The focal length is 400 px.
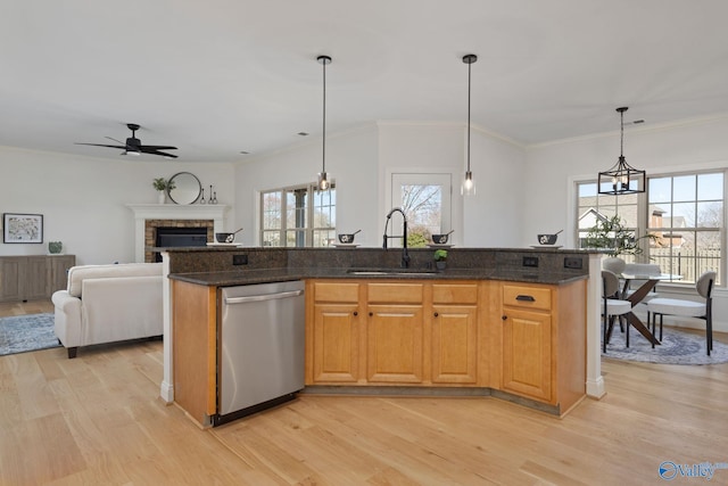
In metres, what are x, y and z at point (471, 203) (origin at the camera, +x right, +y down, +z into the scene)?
(1.50, -0.55, 5.56)

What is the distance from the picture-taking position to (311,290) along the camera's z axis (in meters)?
2.96

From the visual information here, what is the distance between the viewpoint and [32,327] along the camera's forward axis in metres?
5.08

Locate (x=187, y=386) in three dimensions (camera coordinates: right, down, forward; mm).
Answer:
(-1190, 965, 2686)

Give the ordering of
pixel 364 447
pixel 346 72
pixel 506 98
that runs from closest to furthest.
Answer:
pixel 364 447 → pixel 346 72 → pixel 506 98

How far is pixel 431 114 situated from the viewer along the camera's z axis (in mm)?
5012

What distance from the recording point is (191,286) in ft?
8.60

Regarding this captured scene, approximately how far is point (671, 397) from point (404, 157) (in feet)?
12.4

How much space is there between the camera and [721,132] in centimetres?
504

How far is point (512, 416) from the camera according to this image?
105 inches

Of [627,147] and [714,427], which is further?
[627,147]

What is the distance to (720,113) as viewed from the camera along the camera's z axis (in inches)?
193

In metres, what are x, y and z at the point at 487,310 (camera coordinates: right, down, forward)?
(0.90, 0.49, 2.92)

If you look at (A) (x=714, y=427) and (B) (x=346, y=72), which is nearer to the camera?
(A) (x=714, y=427)

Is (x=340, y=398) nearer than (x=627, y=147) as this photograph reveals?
Yes

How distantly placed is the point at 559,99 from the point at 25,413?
5548 millimetres

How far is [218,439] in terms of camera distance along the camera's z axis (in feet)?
7.70

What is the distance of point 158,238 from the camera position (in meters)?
8.28

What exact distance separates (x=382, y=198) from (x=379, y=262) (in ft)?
6.64

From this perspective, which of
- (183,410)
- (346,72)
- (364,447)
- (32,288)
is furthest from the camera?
(32,288)

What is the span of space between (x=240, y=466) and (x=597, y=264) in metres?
2.76

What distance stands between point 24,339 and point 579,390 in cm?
564

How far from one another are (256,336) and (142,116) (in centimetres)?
401
